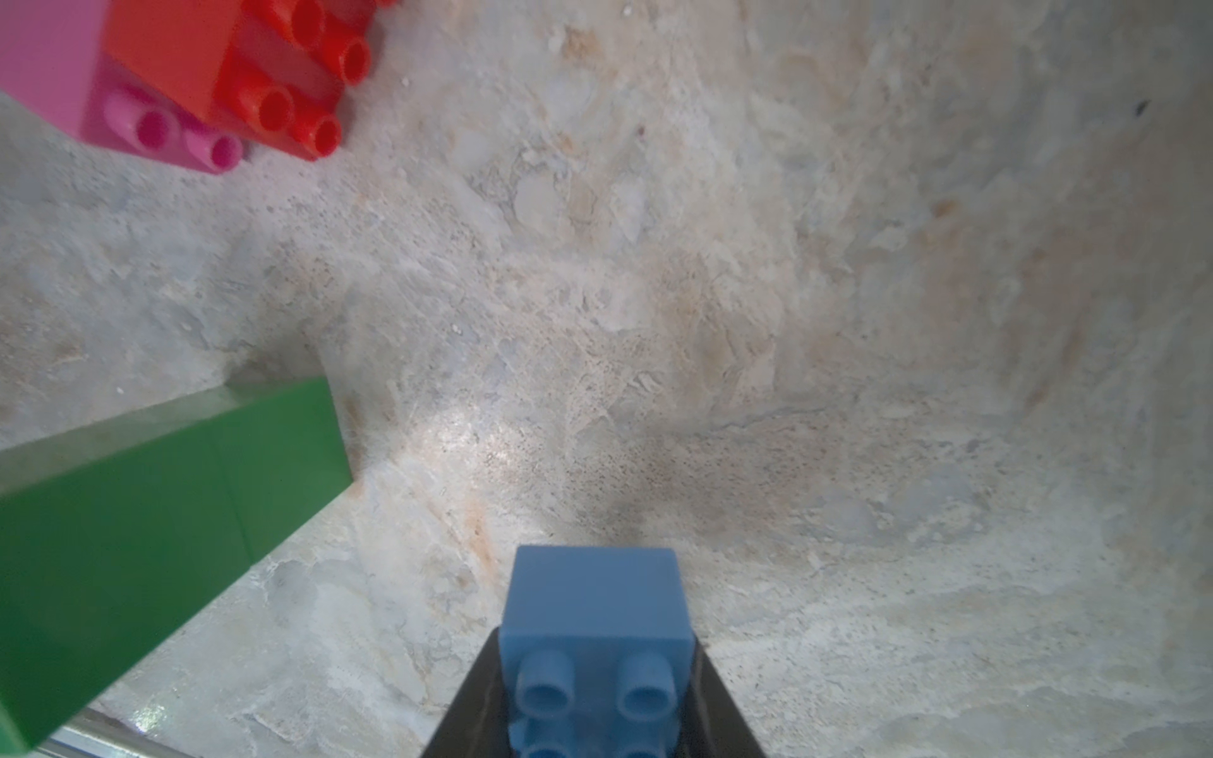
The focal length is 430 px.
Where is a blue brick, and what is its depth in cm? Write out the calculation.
Location: (596, 638)
Edge pixels: (500, 651), (692, 651)
Span in pixels = 692 - 500 = 192 px
Real span ≈ 3.3 cm
Depth = focal length * real span / span in pixels = 430 * 3.3 / 192 = 7.4 cm
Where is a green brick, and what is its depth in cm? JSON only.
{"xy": [145, 503], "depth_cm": 7.5}
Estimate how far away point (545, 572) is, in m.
0.084
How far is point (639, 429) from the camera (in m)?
0.121
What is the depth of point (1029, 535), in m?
0.124
